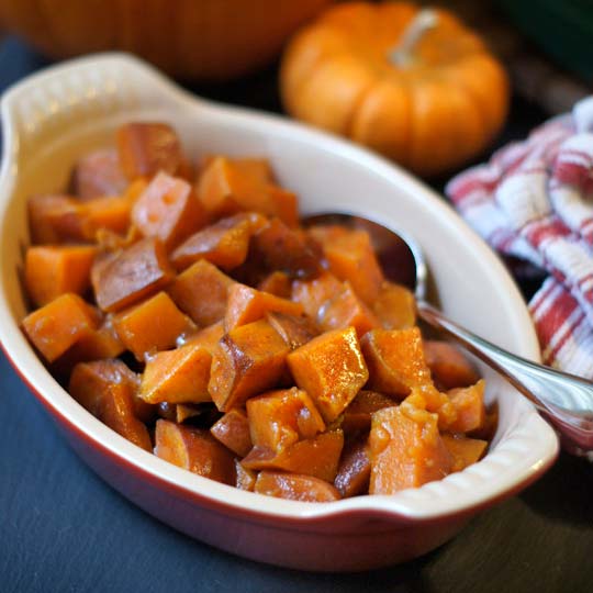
How big is the sweet potato cube seen at (301, 456) along its longest side?
A. 0.016 m
B. 0.029 m
B.
Which is the closer of the two, the pumpkin stem seen at (413, 37) or the sweet potato cube seen at (301, 456)?
A. the sweet potato cube
B. the pumpkin stem
A.
